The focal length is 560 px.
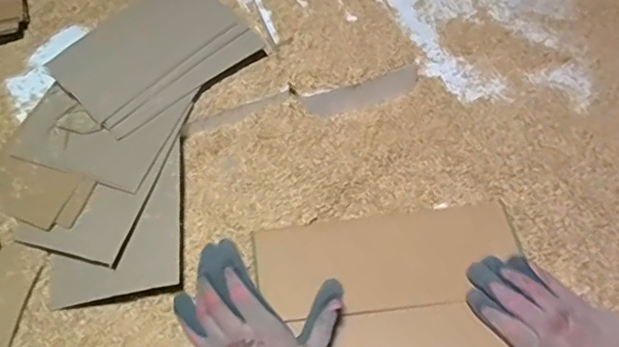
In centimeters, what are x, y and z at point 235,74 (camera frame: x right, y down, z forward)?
(-10.2, -13.6, 78.4)

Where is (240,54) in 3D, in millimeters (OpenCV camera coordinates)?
(-98, -168, 803)

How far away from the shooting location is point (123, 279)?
0.657m

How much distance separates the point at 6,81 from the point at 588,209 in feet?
2.856

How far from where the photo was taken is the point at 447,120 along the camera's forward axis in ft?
2.697

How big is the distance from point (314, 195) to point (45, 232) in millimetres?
340

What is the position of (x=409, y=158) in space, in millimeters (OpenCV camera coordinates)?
(138, -19, 786)

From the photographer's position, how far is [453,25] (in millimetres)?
951

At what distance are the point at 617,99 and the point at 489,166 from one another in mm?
243

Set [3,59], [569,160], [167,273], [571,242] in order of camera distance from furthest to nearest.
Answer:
[3,59] → [569,160] → [571,242] → [167,273]

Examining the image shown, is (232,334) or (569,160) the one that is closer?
(232,334)

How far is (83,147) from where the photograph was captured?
0.738 m

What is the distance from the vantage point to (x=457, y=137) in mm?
800

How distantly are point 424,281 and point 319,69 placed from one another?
0.382 metres

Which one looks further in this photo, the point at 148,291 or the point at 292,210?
the point at 292,210

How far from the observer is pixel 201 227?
0.705 m

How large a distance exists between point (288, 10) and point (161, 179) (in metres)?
0.346

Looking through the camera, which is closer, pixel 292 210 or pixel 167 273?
pixel 167 273

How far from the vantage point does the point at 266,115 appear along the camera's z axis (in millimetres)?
782

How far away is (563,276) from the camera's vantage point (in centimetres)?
69.9

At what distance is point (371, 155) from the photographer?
0.776m

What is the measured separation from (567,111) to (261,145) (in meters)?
0.455

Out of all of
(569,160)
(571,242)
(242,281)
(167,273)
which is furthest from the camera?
(569,160)
